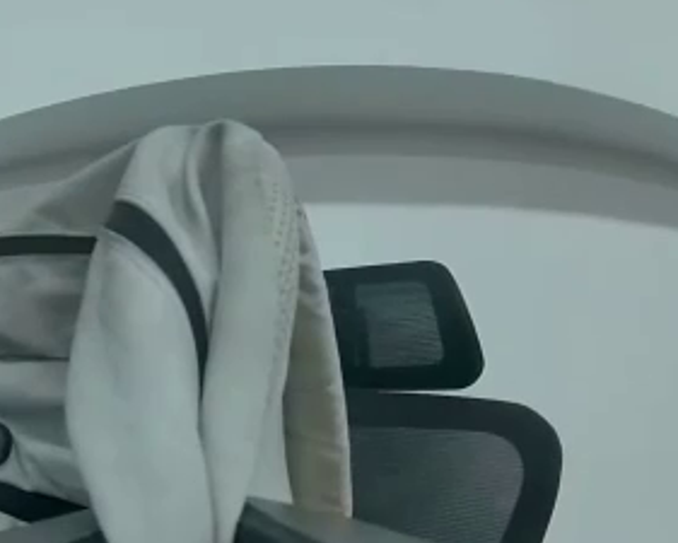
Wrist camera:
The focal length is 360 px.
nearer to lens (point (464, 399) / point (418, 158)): point (464, 399)
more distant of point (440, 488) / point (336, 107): point (336, 107)
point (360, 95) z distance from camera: 58.4 cm
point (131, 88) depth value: 47.3 cm
